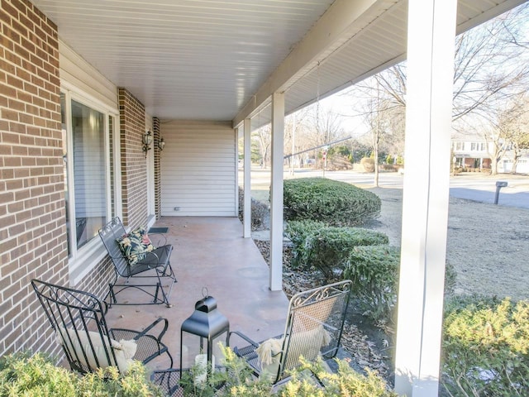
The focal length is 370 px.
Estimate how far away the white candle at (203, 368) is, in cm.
145.5
